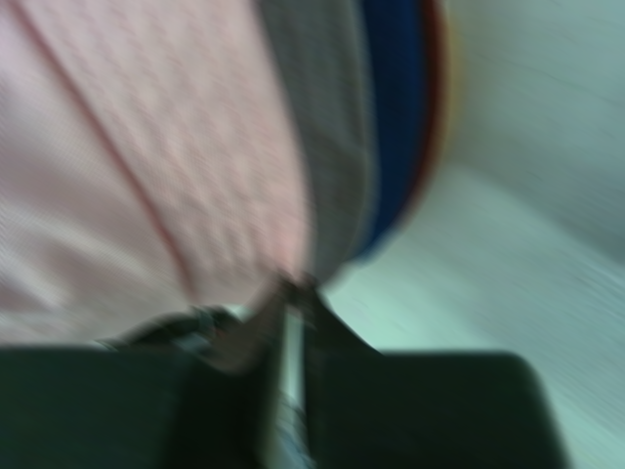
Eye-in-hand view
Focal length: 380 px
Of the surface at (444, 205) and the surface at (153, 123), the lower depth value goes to the surface at (153, 123).
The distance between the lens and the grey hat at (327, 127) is 126 millimetres.
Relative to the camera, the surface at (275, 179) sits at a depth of 137 millimetres.
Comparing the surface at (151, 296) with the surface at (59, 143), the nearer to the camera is the surface at (59, 143).
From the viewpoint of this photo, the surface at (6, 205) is 135 millimetres away.
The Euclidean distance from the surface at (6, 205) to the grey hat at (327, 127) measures 117 millimetres.
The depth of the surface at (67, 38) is 120 millimetres.
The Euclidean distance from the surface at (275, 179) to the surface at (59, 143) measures 77 millimetres.
